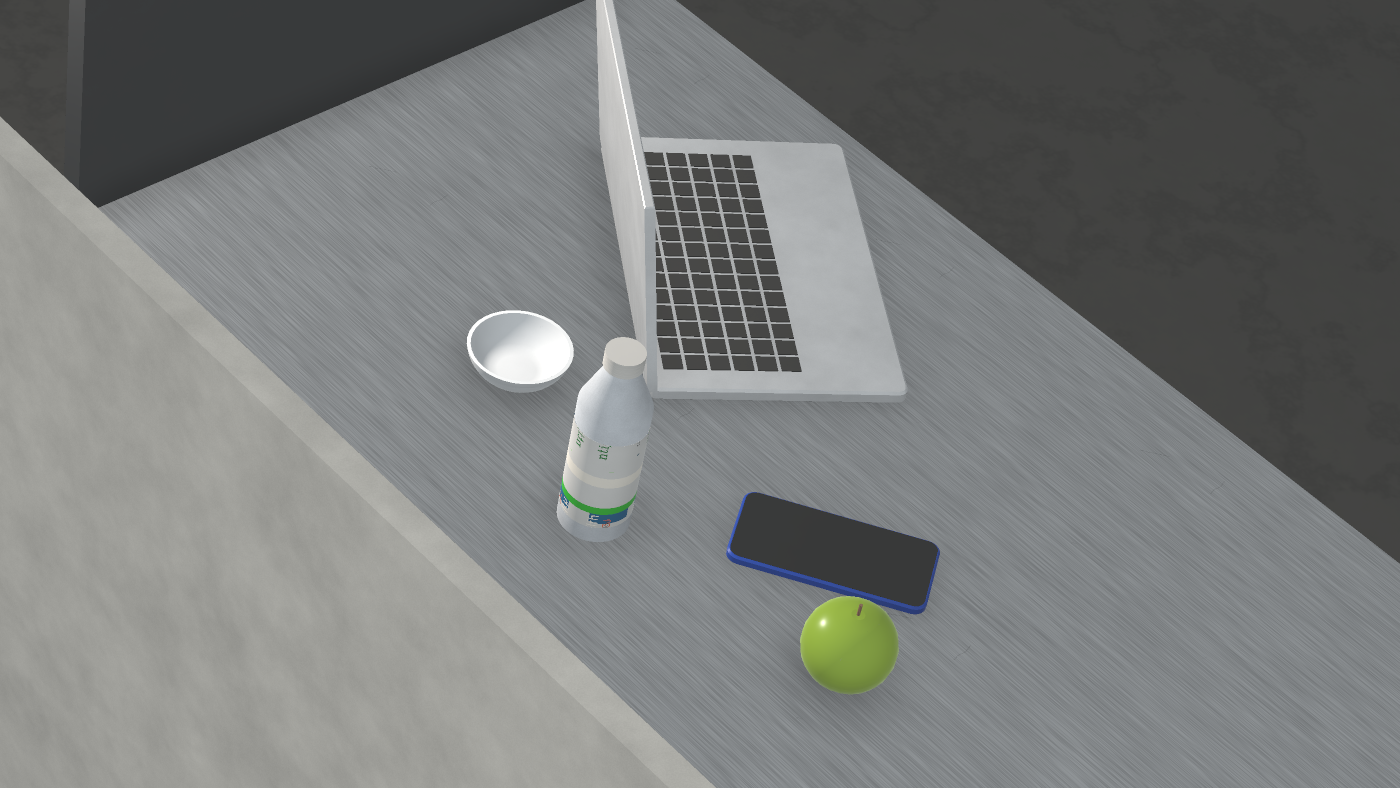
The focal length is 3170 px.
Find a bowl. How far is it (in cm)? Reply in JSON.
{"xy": [519, 350], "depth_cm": 246.9}
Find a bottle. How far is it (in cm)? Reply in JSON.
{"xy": [607, 446], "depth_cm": 227.1}
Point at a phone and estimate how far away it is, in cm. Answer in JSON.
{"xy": [833, 552], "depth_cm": 235.9}
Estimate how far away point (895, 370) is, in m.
2.511
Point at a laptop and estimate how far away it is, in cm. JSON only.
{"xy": [742, 260], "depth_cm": 257.6}
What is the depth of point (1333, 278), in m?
3.850
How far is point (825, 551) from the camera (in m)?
2.359
